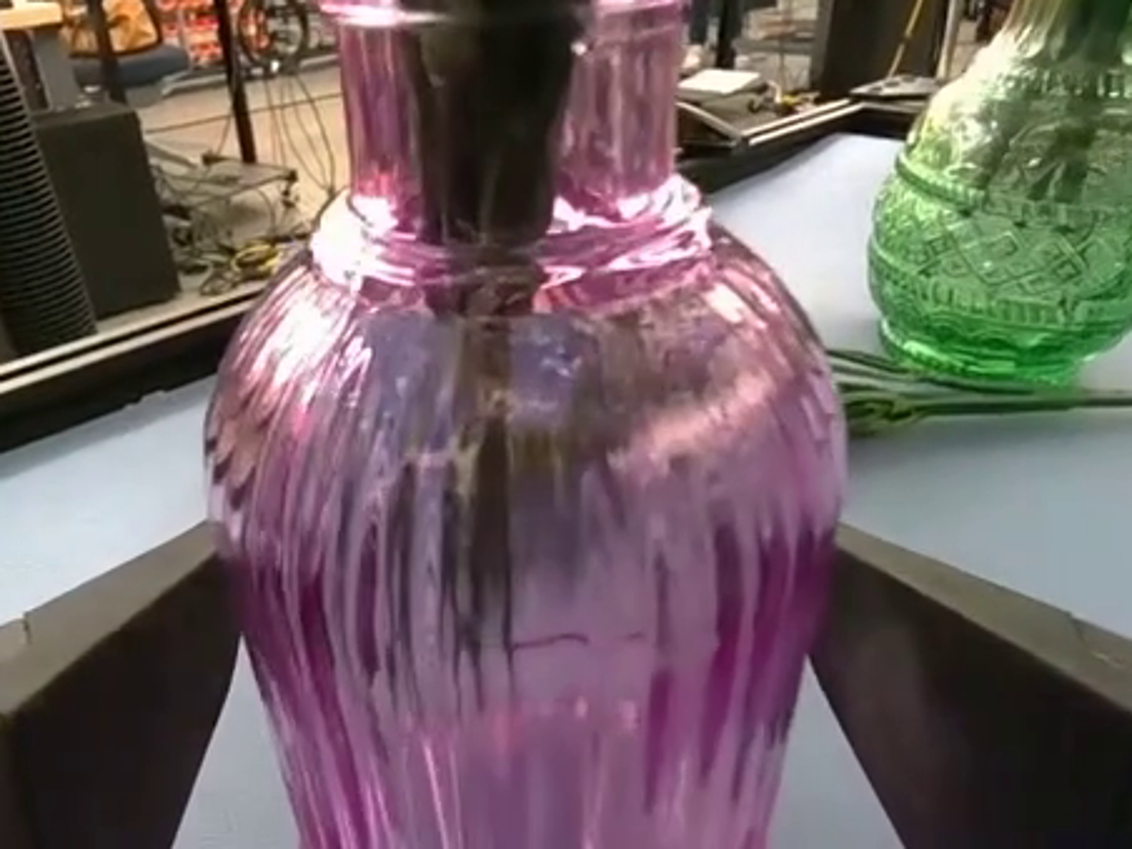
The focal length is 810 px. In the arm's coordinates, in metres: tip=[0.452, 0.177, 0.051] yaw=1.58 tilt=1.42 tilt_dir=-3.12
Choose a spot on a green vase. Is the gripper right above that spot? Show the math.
Green vase: pixel (1038, 201)
Where the gripper would land: (516, 805)
Error right in the image: about 0.141 m
Error up in the image: about 0.120 m
Image right, in the arm's axes = (cos(yaw), sin(yaw)) = (cos(1.58), sin(1.58)) = (-0.009, 1.000)
Image up, in the arm's axes = (-sin(yaw), cos(yaw)) = (-1.000, -0.009)
Move = error right * image right + error up * image up = 0.141 * (-0.009, 1.000) + 0.120 * (-1.000, -0.009) = (-0.121, 0.140) m
Target = tip + move = (0.452, 0.177) + (-0.121, 0.140) = (0.331, 0.317) m
Distance to move = sqrt((-0.121)^2 + 0.140^2) = 0.185 m
Lined up (within 0.02 m)? 0.185 >= 0.02, so no
